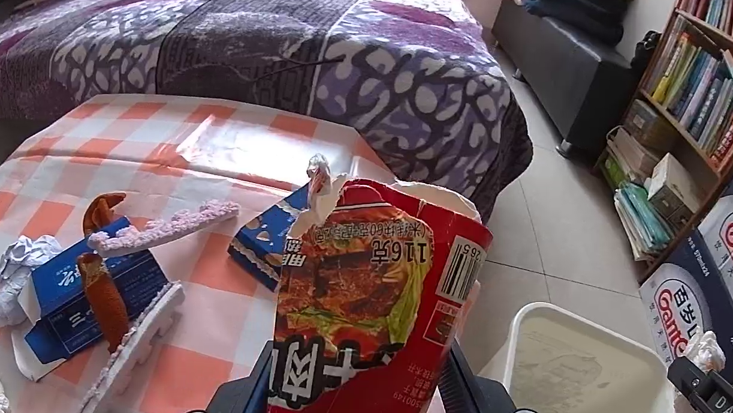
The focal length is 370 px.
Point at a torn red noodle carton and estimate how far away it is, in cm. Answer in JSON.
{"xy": [380, 266], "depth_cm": 8.5}
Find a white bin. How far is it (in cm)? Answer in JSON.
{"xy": [596, 382], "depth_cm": 35.4}
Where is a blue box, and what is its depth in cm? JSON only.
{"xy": [67, 326], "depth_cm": 20.4}
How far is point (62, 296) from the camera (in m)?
0.206
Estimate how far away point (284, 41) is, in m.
0.445
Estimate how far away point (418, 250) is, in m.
0.084
